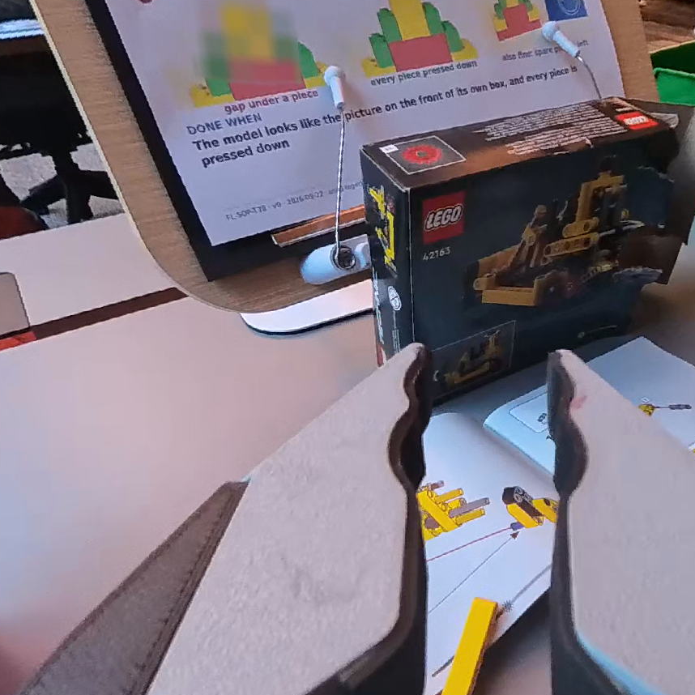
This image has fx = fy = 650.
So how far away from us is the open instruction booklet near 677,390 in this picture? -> ~12.2 in
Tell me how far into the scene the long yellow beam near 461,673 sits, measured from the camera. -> ~7.7 in
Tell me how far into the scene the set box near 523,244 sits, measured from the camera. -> ~11.7 in
